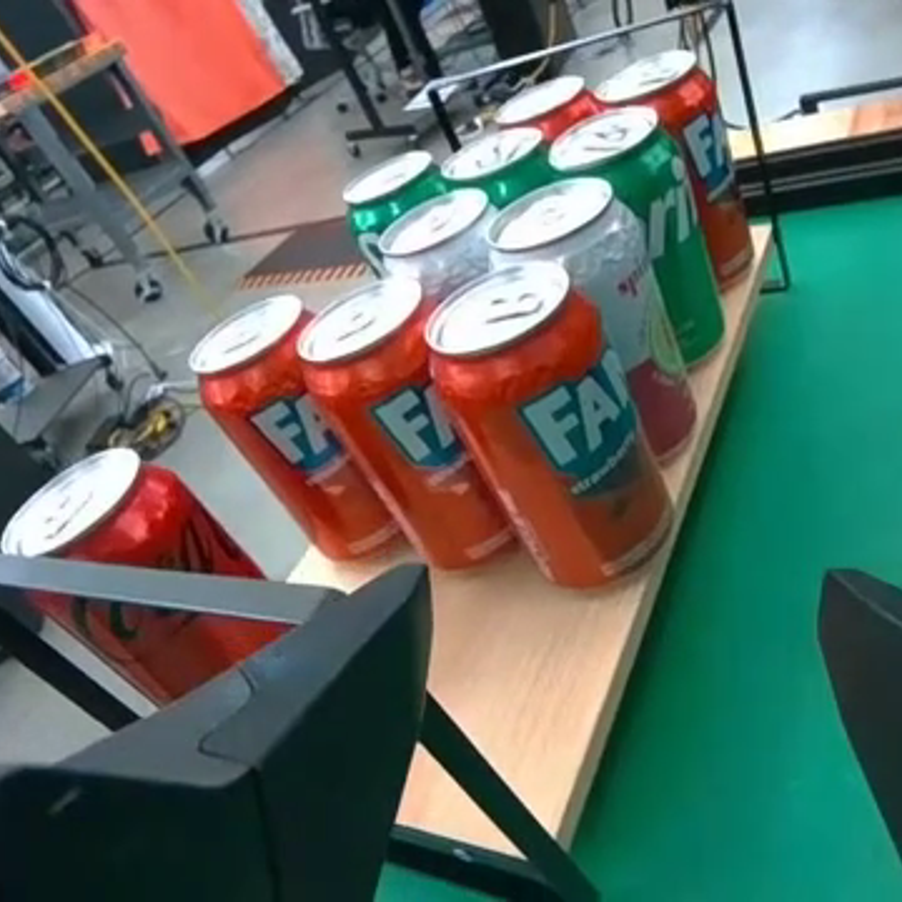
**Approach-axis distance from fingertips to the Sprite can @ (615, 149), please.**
0.281 meters.

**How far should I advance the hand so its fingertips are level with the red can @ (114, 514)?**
0.156 meters.

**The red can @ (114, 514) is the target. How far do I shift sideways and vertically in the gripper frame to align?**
0.161 meters left, 0.057 meters down.

